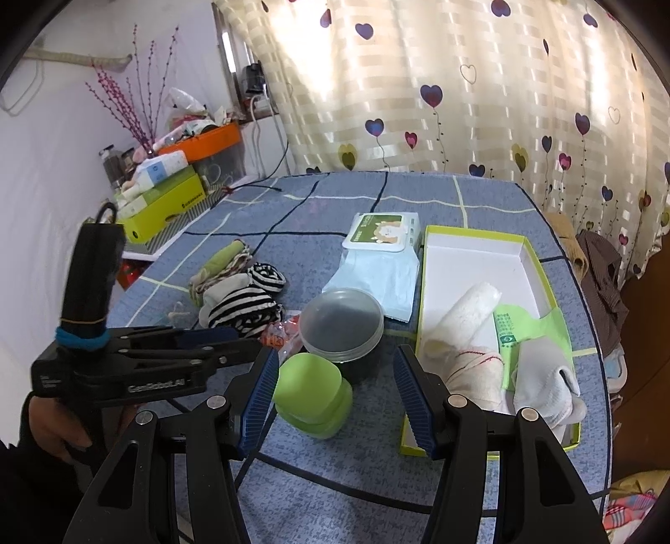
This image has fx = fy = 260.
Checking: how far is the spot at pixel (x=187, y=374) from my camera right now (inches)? Approx. 4.8 inches.
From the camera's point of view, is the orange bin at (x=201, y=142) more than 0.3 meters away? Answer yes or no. Yes.
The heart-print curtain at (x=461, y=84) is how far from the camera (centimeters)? Approx. 41.2 centimeters.
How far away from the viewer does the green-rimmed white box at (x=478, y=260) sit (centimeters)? Approx. 31.0 centimeters.
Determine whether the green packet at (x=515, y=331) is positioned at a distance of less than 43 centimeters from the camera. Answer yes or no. Yes.
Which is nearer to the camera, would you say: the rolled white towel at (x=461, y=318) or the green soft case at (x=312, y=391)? The green soft case.
